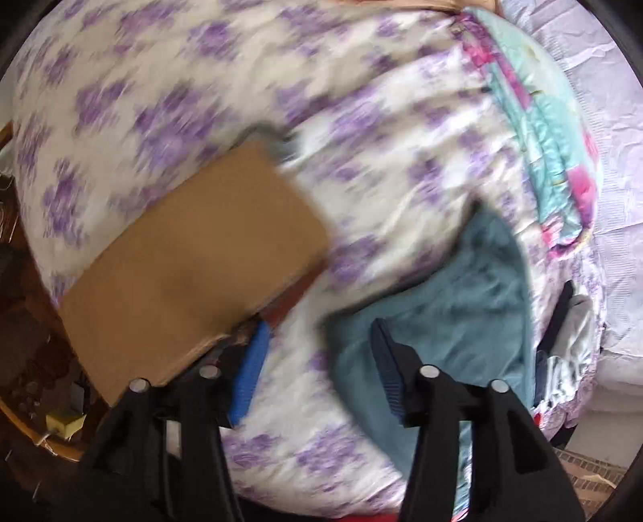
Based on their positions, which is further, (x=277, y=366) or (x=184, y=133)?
(x=277, y=366)

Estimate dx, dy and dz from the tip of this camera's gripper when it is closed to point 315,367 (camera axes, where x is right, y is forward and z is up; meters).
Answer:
(-0.003, 0.031, -0.037)

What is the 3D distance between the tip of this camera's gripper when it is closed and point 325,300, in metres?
0.04

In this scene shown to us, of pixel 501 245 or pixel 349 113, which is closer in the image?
pixel 349 113

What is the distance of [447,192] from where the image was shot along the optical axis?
0.20 metres

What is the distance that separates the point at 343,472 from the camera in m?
0.17

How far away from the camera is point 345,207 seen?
0.17 meters

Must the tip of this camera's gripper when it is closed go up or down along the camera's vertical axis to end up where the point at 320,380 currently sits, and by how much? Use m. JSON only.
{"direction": "down", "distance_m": 0.048}

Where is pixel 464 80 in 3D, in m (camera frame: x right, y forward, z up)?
(0.181, 0.205, 0.231)

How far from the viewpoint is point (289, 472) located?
6.02 inches

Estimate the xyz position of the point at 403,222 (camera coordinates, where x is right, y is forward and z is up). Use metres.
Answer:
(0.064, 0.179, 0.031)

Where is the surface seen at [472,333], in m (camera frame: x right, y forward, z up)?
(0.157, 0.212, -0.072)

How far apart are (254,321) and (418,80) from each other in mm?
251

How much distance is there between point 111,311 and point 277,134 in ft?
0.47

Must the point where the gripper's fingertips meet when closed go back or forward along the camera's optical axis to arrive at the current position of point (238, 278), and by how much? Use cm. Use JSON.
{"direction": "back", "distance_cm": 2.2}

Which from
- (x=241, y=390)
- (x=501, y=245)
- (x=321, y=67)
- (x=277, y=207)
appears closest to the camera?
(x=241, y=390)

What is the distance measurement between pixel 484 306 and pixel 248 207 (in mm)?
244

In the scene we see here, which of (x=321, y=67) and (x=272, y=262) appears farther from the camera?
(x=321, y=67)

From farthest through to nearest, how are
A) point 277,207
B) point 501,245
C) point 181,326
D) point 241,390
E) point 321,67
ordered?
point 501,245 > point 321,67 > point 277,207 > point 181,326 > point 241,390

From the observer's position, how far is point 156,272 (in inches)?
3.91

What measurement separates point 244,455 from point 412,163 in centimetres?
26.7

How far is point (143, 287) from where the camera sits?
0.10m

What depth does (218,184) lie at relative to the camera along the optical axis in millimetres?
115

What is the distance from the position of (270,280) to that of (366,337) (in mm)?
86

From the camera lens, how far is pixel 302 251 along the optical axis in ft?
0.39

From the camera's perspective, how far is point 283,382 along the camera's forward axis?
15.3cm

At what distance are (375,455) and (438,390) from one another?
0.616 feet
